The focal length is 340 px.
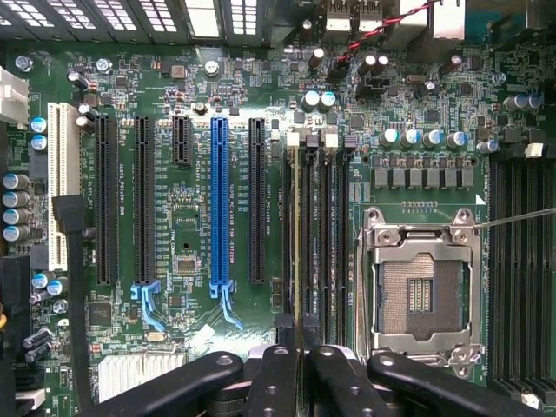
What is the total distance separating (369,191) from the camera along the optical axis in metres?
0.199

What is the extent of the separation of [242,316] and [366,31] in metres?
0.171

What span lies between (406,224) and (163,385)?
0.520ft

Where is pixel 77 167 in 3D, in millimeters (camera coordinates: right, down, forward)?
(-108, -25, 183)

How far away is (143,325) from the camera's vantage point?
19.0 centimetres

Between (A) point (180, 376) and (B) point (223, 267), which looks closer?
(A) point (180, 376)

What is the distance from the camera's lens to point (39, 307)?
0.608 feet

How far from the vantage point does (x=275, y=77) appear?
0.638ft

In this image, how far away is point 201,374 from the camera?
0.294 feet

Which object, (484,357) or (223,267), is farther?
(484,357)

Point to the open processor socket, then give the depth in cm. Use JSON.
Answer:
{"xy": [420, 292], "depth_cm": 19.9}

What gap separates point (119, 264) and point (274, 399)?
0.461 feet

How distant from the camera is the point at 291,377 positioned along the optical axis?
0.090 meters

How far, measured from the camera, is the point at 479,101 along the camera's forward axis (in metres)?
0.204

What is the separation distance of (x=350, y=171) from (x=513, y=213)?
10.3 centimetres

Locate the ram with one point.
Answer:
(296,243)

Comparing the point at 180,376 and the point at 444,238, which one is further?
the point at 444,238

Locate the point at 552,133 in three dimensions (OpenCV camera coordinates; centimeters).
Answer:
(17.0, -4.9, 20.8)

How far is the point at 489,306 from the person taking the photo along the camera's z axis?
205 millimetres
